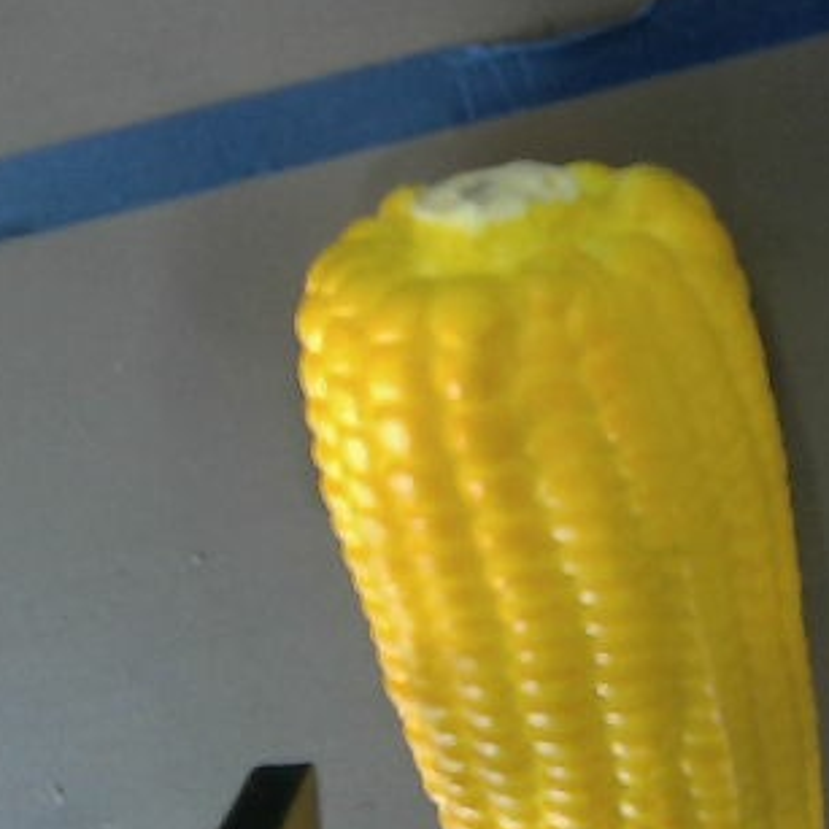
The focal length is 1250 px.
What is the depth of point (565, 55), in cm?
15.1
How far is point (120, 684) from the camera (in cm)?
17.8
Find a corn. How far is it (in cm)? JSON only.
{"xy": [536, 363], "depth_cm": 11.9}
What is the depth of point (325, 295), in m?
0.13
